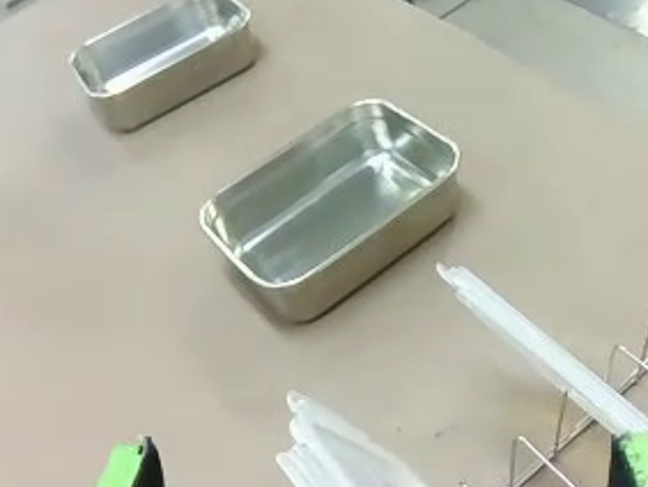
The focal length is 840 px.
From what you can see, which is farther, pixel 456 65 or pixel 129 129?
pixel 129 129

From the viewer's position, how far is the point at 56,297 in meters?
0.713

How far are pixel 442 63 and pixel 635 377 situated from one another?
376mm

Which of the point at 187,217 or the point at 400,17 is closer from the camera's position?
the point at 187,217

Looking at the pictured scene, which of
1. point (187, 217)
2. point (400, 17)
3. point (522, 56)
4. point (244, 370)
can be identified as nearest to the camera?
point (244, 370)

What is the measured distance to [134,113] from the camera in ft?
2.738

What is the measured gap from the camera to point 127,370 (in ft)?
2.053

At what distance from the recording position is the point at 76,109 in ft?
3.033

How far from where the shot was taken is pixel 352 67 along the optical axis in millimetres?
796

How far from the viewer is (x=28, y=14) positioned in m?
1.174

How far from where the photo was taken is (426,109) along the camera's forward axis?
715 millimetres

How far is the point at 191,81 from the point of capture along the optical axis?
835 mm

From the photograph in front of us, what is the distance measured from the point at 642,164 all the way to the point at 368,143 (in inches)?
9.04

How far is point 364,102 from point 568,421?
33.5 centimetres

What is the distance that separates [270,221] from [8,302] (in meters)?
0.260

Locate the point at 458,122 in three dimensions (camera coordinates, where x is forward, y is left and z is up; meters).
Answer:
(0.689, -0.112, 0.100)

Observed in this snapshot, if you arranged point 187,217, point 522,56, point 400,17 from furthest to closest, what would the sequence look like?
1. point 522,56
2. point 400,17
3. point 187,217

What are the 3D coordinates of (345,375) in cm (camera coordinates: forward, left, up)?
(55.6, -1.5, -8.8)

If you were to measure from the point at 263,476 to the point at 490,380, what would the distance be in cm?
15.7

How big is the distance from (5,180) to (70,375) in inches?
12.90

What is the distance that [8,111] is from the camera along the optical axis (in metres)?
0.981

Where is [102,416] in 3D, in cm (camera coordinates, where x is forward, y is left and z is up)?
(60.2, 16.5, -13.0)
